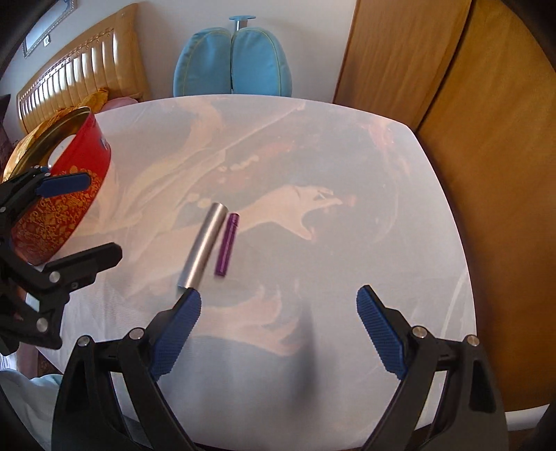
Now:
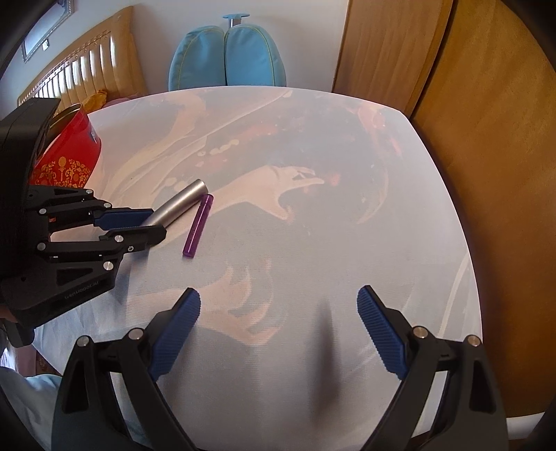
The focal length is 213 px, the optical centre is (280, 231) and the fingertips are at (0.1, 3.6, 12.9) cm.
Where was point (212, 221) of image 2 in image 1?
[241, 240]
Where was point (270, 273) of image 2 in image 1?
[298, 291]
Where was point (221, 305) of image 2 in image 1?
[254, 321]
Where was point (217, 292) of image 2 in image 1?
[250, 309]
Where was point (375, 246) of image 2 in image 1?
[387, 264]
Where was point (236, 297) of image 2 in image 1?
[268, 313]
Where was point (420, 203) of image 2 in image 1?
[426, 222]
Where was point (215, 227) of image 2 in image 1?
[244, 247]
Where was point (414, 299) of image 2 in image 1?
[419, 310]
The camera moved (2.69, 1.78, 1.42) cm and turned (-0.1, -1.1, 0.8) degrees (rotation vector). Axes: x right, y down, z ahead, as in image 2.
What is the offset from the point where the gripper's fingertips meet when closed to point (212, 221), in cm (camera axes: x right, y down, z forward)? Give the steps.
In image 1: (241, 240)
Lens distortion: small
Corrected for the turn = (241, 240) rotated by (0.1, 1.1, -0.8) degrees = (245, 240)
Shift in x = 245 − 212 = 33 px
Pixels from centre = 245 − 280 = -35 px
Depth = (focal length × move right − pixels from centre × move ahead) / shift = (213 × 2.69 − (-35) × 1.42) / 33 = (572.97 − (-49.7)) / 33 = 622.67 / 33 = 18.9 cm
Right of the camera ≈ -6.2 cm
Down from the camera ≈ -0.9 cm
From the fingertips = (right, down, depth) − fingertips = (-6.2, -0.9, 18.9) − (0.1, 3.6, 12.9) = (-6.3, -4.5, 6.0) cm
Between the fingers? no
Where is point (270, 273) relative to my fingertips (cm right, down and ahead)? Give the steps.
In image 1: (298, 291)
Lens distortion: small
Corrected for the turn = (298, 291) rotated by (0.1, 1.1, -0.8) degrees = (303, 290)
Shift in x = 303 − 270 = 33 px
Pixels from centre = 303 − 280 = 23 px
Depth = (focal length × move right − pixels from centre × move ahead) / shift = (213 × 2.69 − 23 × 1.42) / 33 = (572.97 − 32.66) / 33 = 540.31 / 33 = 16.4 cm
Right of the camera = (x − centre x) × depth / focal length = (270 − 280) × 16.4 / 213 = -0.8 cm
Down from the camera = (y − centre y) × depth / focal length = (273 − 231) × 16.4 / 213 = 3.2 cm
From the fingertips = (right, down, depth) − fingertips = (-0.8, 3.2, 16.4) − (0.1, 3.6, 12.9) = (-0.9, -0.4, 3.5) cm
Between the fingers? no
